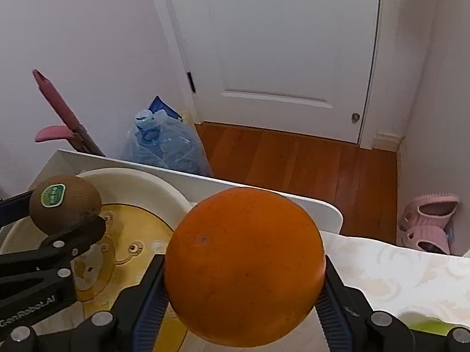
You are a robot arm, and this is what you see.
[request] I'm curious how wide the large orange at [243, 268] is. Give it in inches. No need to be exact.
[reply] About 2 inches
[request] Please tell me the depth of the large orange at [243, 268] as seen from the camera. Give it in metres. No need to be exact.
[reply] About 0.08 metres
